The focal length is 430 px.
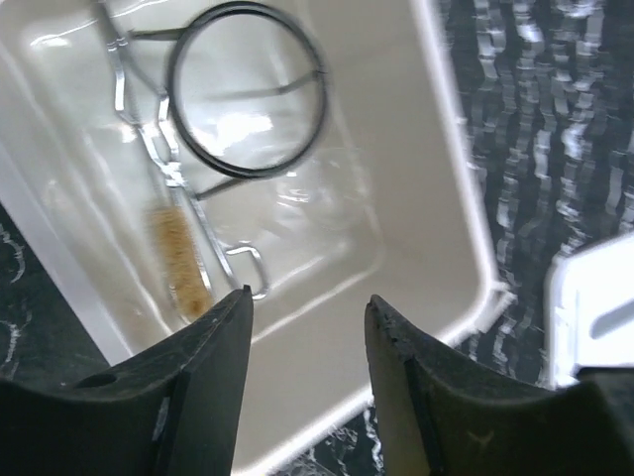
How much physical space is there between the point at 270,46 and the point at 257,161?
0.283 ft

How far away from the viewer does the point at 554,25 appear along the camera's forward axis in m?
0.45

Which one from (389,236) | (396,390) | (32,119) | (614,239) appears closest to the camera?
(396,390)

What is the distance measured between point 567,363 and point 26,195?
0.63 metres

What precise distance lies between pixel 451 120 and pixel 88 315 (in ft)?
0.67

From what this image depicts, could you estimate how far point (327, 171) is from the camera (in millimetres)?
358

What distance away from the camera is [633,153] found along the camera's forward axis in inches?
21.67

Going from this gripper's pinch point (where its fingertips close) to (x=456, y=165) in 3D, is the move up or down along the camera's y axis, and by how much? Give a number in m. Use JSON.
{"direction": "up", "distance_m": 0.060}

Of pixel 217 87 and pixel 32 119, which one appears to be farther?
pixel 217 87

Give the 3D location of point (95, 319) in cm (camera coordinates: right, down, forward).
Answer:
(-9.3, 3.4, 17.7)

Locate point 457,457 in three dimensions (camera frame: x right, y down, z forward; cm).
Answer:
(2.0, 3.1, 5.9)

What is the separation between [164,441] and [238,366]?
6.0cm

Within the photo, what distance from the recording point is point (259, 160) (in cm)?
33.9

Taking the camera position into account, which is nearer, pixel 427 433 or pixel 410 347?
pixel 427 433

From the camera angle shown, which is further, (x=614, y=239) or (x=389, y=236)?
(x=614, y=239)

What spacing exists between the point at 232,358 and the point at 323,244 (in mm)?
268

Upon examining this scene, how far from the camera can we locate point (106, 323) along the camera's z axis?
180mm

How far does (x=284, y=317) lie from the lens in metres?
0.35

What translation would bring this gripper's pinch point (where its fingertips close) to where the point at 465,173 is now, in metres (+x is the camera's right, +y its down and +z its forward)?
(0.090, -0.057, 0.100)

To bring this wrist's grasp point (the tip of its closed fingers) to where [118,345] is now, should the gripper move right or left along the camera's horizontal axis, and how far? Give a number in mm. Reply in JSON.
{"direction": "left", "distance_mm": 82}

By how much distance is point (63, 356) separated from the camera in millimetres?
308

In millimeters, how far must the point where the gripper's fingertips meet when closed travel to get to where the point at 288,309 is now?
209

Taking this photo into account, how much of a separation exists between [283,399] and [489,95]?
35.1 centimetres

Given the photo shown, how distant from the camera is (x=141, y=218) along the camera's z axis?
0.31 meters

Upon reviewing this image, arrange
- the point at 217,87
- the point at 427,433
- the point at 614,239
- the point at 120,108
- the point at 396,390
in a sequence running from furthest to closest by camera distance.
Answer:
1. the point at 614,239
2. the point at 217,87
3. the point at 120,108
4. the point at 396,390
5. the point at 427,433

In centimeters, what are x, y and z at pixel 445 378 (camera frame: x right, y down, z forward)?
(2.1, 2.3, 7.1)

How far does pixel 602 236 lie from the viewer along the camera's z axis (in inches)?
21.98
